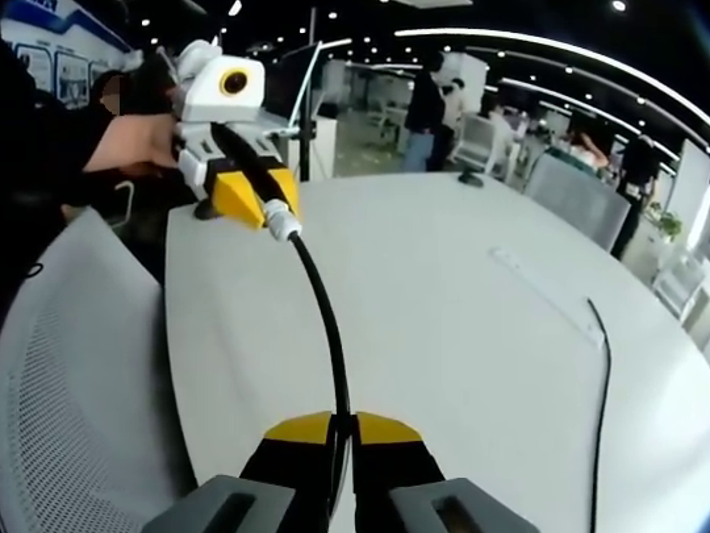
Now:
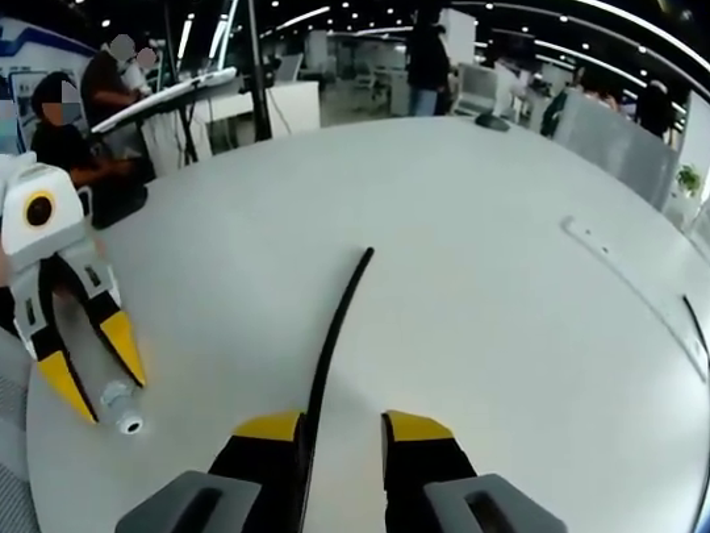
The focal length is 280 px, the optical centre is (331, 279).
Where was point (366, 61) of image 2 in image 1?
[379, 98]
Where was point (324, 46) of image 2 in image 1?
[341, 75]
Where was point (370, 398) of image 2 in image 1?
[378, 301]
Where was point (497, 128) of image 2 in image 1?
[474, 184]
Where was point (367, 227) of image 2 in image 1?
[377, 242]
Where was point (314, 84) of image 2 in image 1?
[333, 123]
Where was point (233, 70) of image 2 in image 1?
[297, 128]
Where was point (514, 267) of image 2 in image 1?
[449, 267]
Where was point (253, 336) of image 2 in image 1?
[329, 279]
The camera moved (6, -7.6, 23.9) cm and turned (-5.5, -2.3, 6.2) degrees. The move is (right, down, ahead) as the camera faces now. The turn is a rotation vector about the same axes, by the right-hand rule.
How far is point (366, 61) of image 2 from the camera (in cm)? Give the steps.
Same point in image 1: (379, 98)
Lens distortion: too large to triangulate
Estimated depth ≈ 357.5 cm
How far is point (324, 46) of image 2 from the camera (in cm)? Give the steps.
Same point in image 1: (341, 75)
Lens distortion: too large to triangulate
Estimated depth ≈ 369.6 cm
